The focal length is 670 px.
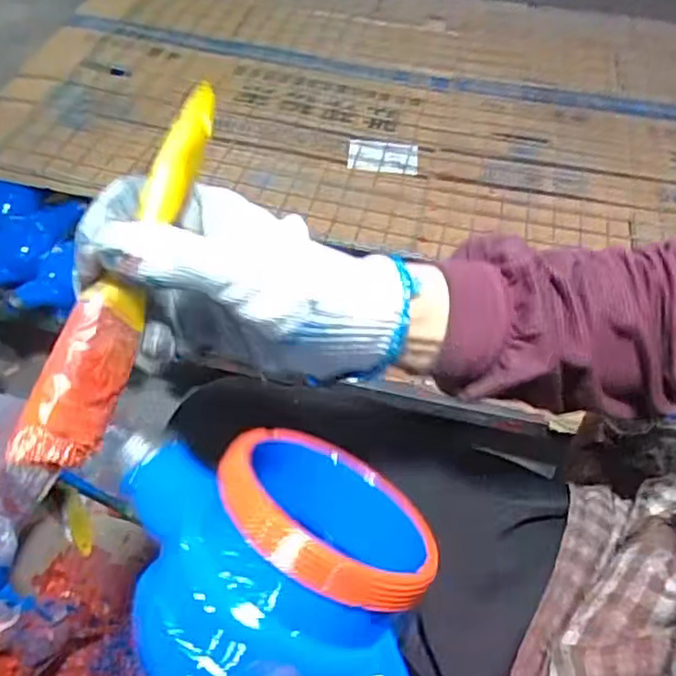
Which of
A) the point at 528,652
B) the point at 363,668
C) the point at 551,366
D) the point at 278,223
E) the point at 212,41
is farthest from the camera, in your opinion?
the point at 212,41

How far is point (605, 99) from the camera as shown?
1.14 metres

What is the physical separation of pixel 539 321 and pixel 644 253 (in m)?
0.10

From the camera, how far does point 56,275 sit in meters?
0.82

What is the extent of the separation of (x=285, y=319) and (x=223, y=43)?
105.9cm

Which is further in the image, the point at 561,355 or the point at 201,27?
the point at 201,27

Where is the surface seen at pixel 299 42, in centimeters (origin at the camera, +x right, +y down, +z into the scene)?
(-6.7, -52.5, 120.7)

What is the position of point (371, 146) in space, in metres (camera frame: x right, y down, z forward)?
(0.051, -0.291, 1.024)

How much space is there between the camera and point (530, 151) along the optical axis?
3.385 ft

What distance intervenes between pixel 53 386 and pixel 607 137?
1.02 metres

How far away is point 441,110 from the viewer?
3.598 feet

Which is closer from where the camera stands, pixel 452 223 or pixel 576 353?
pixel 576 353

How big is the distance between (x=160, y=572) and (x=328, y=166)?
83.8cm

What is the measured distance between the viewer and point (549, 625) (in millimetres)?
408

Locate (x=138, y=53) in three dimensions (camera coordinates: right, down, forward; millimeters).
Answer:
(-334, -479, 1153)

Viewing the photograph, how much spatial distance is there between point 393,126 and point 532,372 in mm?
804

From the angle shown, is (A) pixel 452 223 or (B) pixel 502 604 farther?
(A) pixel 452 223

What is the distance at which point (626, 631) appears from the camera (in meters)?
0.36

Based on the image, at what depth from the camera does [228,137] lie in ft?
3.32

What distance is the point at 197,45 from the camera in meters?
1.18

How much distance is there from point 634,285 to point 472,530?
0.626ft

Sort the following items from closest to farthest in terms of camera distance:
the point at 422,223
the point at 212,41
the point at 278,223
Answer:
the point at 278,223 < the point at 422,223 < the point at 212,41

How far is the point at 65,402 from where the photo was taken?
0.794 ft
